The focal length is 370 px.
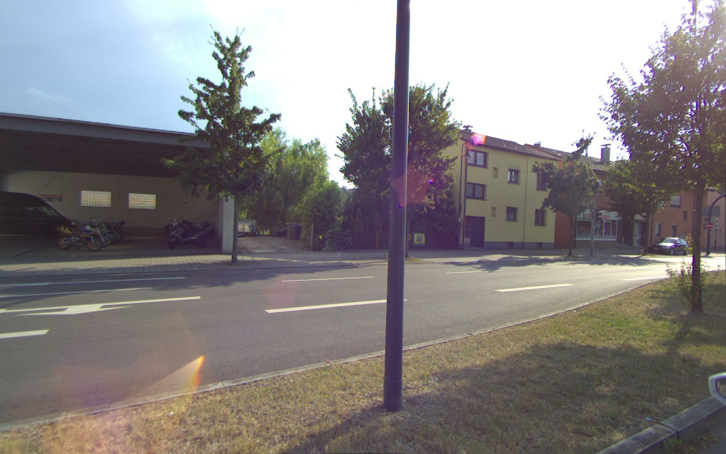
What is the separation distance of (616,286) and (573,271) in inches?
144

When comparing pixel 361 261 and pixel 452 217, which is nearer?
pixel 361 261

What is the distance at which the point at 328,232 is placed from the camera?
20402 mm

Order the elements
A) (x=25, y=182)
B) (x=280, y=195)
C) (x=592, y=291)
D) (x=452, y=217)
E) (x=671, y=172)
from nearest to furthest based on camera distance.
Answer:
(x=671, y=172), (x=592, y=291), (x=452, y=217), (x=280, y=195), (x=25, y=182)

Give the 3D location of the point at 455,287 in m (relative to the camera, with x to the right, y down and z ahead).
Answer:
(2.25, 1.40, 9.39)

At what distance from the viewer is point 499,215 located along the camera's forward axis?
90.3 ft

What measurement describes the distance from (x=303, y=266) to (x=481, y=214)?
17.0 meters

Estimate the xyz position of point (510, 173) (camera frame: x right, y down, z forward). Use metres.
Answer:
(11.23, -4.16, 28.89)

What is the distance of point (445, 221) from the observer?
2528cm

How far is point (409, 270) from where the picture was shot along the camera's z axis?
13.0 metres

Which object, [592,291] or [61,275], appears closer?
[592,291]

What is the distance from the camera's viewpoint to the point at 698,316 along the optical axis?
6.03 meters

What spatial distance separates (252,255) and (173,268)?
13.1 ft

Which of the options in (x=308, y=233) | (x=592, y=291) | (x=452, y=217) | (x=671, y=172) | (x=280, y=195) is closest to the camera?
(x=671, y=172)

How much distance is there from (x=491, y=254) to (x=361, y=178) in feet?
30.2

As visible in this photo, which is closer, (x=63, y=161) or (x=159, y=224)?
(x=63, y=161)

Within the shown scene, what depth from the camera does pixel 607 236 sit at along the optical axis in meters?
36.0

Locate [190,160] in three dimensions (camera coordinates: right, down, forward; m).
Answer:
(-6.29, -2.37, 13.37)

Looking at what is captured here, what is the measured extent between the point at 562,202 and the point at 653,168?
62.0ft

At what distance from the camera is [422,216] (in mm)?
24237

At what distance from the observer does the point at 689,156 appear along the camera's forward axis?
672 cm

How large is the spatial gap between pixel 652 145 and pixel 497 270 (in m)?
7.79

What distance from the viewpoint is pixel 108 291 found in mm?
7846
